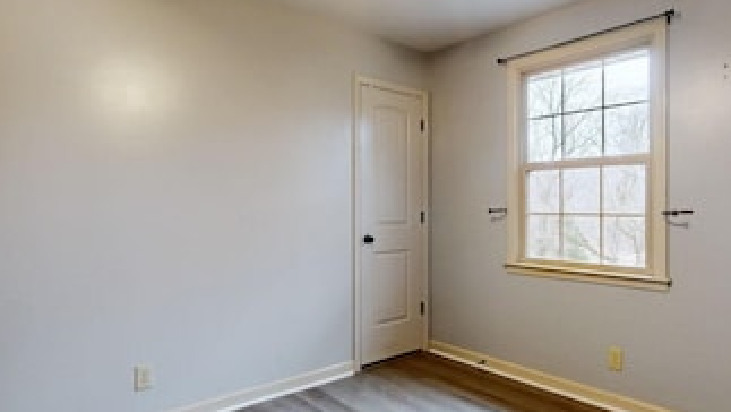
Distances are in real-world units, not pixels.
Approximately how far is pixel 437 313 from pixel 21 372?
255 centimetres

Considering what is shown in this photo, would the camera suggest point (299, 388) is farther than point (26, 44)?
Yes

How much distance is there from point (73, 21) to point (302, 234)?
5.27 ft

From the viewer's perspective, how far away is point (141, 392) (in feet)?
8.78

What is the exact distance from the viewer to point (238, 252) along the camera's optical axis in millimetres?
3013

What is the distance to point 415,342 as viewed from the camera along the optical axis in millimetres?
3876

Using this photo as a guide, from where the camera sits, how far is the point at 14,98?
2354 mm

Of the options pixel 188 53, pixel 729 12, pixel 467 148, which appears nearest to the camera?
pixel 729 12

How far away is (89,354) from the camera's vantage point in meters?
2.55

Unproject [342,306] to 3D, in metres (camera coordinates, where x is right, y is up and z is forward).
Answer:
(-0.12, -0.68, 3.46)

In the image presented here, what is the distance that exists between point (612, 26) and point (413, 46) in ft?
4.95

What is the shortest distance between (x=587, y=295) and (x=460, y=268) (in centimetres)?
102

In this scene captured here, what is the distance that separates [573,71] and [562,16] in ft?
1.10

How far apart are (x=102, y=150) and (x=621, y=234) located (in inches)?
109

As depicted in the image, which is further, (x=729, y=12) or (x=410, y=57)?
(x=410, y=57)

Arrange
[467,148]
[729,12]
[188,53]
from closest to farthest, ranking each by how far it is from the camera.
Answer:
[729,12] → [188,53] → [467,148]

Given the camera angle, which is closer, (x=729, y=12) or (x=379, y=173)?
(x=729, y=12)

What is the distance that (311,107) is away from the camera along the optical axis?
130 inches

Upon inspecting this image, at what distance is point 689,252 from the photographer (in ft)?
7.87

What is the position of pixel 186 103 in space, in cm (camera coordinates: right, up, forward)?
(-93, 55, 283)

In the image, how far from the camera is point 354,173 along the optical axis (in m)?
3.51

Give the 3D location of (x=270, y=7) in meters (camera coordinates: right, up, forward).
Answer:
(-0.54, 1.20, 3.14)

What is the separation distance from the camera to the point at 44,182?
2431 mm
